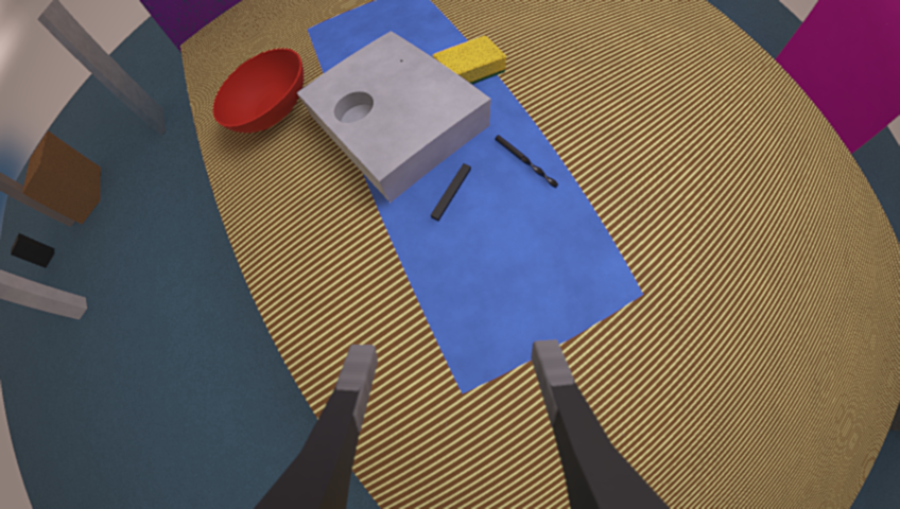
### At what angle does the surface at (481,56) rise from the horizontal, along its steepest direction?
About 1°.

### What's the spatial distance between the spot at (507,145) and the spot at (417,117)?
About 11 cm.

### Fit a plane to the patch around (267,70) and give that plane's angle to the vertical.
About 31°.

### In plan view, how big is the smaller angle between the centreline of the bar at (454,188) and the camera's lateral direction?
About 60°.

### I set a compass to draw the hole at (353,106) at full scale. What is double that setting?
About 5 cm.

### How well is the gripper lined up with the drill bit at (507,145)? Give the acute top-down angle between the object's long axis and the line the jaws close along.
About 47°.

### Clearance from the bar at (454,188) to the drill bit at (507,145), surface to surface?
About 5 cm.

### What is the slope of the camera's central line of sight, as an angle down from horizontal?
About 73°.

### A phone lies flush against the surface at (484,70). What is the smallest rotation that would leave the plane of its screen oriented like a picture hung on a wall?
About 1°.

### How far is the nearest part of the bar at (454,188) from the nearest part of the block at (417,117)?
About 2 cm.

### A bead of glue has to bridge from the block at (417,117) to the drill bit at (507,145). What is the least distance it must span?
About 2 cm.

